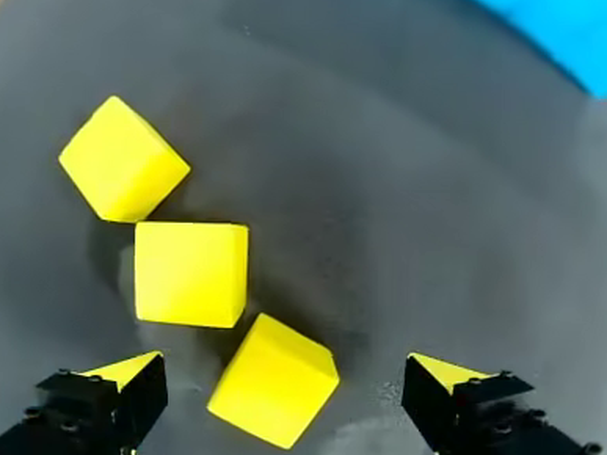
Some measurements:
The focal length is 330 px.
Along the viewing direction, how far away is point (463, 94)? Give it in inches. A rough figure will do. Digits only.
5
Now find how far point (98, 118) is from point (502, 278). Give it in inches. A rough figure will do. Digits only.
7
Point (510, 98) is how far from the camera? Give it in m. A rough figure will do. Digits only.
0.13
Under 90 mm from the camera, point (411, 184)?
No
